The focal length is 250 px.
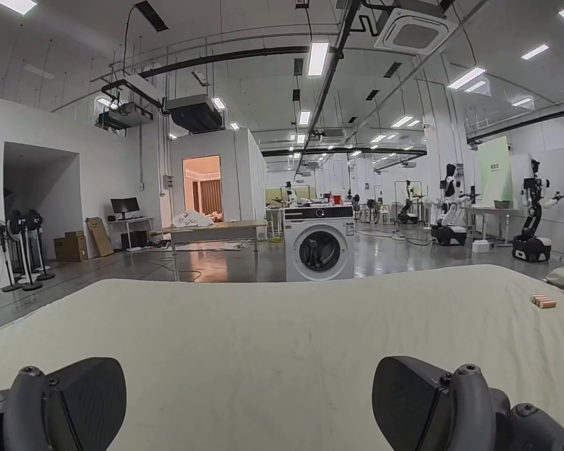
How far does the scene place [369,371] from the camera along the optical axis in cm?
41.5

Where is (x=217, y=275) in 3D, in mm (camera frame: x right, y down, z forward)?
(-831, 654, 3180)

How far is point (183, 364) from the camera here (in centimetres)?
44.1

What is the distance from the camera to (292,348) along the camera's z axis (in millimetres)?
513

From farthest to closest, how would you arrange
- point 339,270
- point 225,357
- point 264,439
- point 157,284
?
point 339,270 → point 157,284 → point 225,357 → point 264,439

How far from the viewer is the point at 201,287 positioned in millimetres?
943

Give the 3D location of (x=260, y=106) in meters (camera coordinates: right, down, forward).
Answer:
(-0.695, -4.376, 8.621)

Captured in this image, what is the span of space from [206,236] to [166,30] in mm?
5553

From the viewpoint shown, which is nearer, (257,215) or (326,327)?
(326,327)

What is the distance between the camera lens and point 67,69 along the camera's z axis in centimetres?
431.1

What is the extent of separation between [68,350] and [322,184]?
311.23 inches

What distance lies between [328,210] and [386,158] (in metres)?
6.962

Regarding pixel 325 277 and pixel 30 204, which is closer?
pixel 325 277

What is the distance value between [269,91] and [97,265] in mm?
7823

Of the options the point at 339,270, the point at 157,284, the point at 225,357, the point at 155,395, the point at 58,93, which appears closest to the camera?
the point at 155,395

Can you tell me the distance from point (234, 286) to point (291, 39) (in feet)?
20.562

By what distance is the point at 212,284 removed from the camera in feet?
3.216

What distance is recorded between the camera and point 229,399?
1.150 ft

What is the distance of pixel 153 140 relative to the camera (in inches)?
233.19

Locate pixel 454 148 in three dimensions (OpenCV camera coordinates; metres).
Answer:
(4.845, -2.153, 5.873)

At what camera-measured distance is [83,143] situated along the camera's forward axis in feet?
13.564

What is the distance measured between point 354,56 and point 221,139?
466.4 centimetres

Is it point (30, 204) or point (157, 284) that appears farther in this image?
point (30, 204)
